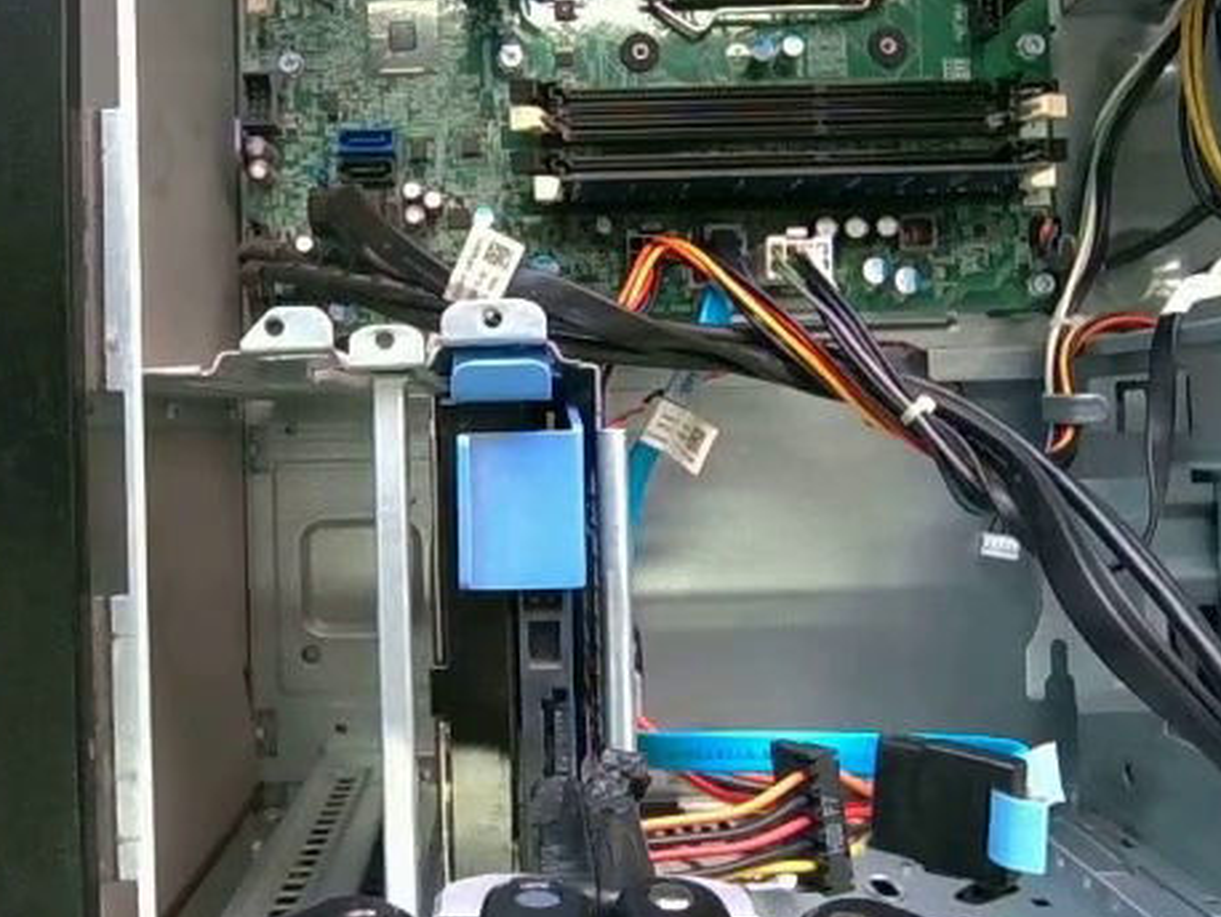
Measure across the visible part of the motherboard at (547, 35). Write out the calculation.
Real span ≈ 24.4 cm
Edges: (241, 35), (1049, 35)
Apparent span = 1049 − 241 = 808 px
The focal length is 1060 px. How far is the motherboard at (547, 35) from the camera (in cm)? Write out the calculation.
Depth = focal length × real span / apparent span = 1060 × 24.4 / 808 = 32.0 cm
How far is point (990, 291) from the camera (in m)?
0.32
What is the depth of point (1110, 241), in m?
0.33
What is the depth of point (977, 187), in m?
0.31
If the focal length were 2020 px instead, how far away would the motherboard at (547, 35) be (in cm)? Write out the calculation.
Depth = focal length × real span / apparent span = 2020 × 24.4 / 808 = 61.0 cm
